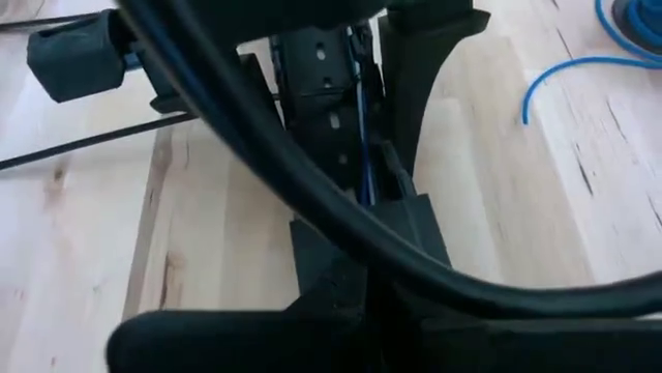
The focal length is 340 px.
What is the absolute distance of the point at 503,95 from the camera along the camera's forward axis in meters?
0.16

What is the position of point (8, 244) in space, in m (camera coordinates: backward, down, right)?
(-0.146, 0.024, -0.143)

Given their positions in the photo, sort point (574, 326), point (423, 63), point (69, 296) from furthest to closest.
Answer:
1. point (69, 296)
2. point (423, 63)
3. point (574, 326)

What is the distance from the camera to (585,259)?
13.6cm

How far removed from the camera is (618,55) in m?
0.17

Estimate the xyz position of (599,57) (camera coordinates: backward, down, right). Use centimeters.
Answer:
(-16.7, -6.6, 13.4)

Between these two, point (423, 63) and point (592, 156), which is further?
point (592, 156)

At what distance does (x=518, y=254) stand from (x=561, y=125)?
2.65 inches

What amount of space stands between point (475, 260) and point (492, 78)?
0.09 meters

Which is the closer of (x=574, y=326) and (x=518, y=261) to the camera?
(x=574, y=326)

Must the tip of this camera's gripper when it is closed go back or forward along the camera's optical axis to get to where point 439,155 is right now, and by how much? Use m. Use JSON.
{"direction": "forward", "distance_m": 0.044}

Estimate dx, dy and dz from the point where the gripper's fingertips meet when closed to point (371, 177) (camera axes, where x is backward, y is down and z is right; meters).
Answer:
(-0.018, -0.022, 0.004)

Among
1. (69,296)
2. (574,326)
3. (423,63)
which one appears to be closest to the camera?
(574,326)

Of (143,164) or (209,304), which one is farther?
(143,164)

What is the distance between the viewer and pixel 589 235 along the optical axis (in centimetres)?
13.9

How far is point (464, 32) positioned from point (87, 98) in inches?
7.09

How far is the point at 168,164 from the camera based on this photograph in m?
0.16

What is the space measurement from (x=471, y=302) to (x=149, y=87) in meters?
0.18

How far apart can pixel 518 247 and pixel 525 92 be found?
0.08 metres

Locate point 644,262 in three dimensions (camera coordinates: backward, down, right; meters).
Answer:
(-0.135, 0.030, 0.127)

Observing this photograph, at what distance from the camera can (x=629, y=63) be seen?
16.7cm

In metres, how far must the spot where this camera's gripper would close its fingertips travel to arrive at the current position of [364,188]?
0.03

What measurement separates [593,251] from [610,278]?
12mm

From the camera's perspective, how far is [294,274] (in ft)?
0.45

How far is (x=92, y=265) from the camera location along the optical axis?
14.1 centimetres

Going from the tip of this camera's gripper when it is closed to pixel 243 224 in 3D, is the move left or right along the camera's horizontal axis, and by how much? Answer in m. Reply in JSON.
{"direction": "left", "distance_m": 0.050}

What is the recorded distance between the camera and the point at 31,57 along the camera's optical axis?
4.01 inches
